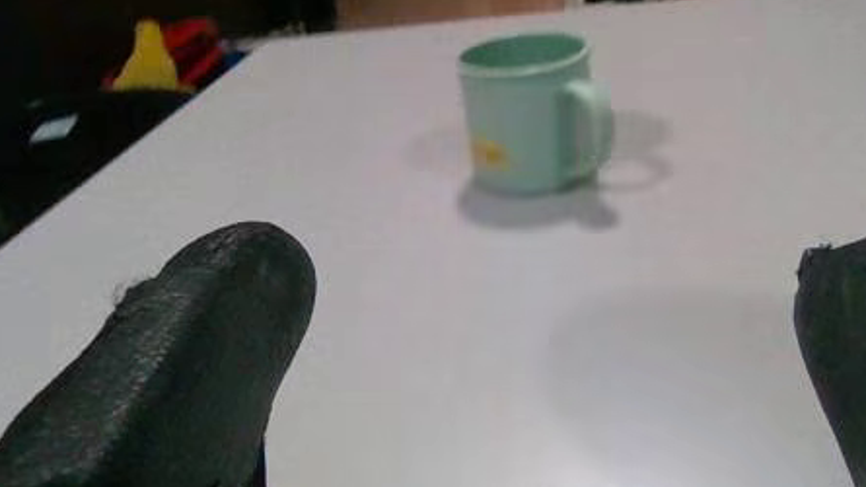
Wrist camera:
how wide would u say the mug is
Roughly is fine. -> 3 in
In this picture, how far from the camera is the mug? Roughly is fine. -> 17 in
